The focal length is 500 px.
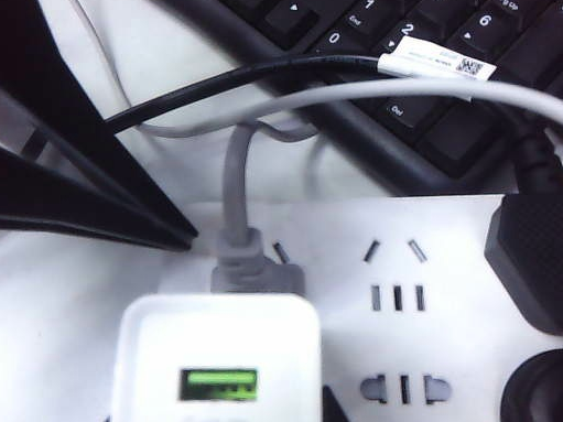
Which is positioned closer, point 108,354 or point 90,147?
point 90,147

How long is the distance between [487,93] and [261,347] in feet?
0.396

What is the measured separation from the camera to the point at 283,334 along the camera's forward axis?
79mm

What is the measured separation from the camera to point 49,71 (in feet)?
0.402

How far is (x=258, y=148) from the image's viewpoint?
209 mm

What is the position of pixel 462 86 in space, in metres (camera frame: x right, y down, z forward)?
(0.060, -0.041, 0.165)

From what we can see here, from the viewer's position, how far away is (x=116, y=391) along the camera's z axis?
0.078 meters

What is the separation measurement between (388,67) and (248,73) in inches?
2.12

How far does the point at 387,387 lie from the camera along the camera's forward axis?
0.141 meters

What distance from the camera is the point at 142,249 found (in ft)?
0.641

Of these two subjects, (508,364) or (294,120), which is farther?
(294,120)

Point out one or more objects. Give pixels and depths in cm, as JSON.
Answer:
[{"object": "white charger", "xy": [212, 386], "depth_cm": 7.8}]

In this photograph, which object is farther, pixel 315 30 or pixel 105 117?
pixel 105 117

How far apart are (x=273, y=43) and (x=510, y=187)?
107mm

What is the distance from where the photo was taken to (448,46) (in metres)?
0.183

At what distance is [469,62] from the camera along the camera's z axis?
17.6cm

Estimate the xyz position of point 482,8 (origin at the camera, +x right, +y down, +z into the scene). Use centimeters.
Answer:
(7.5, -7.6, 18.7)

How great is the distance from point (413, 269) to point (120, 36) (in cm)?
17.8
